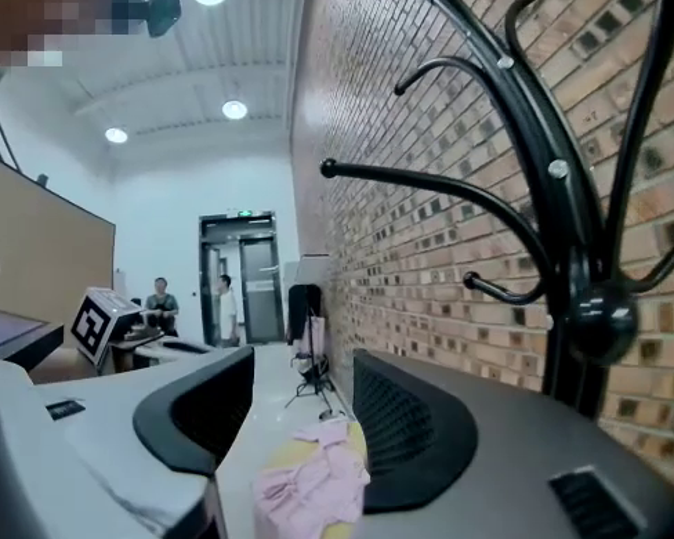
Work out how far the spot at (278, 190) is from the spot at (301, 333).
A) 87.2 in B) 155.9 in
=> B
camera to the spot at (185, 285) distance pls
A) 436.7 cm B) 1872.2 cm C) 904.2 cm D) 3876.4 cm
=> A
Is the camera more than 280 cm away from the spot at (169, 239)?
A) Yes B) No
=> A
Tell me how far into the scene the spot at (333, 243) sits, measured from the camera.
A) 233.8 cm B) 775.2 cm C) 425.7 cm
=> A
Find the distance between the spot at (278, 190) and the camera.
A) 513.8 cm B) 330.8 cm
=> A
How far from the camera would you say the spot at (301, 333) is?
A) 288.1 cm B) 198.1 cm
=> A
